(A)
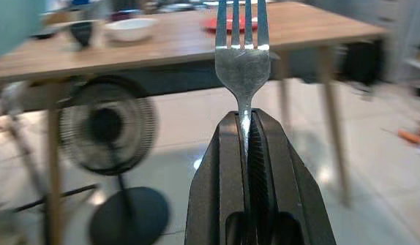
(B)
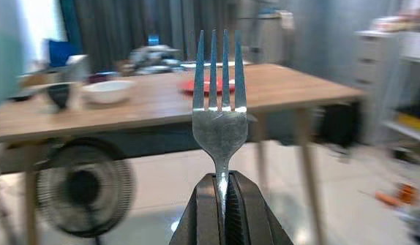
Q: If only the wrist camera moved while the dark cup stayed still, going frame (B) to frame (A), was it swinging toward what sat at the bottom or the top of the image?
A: The bottom
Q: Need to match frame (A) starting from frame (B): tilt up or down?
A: Down
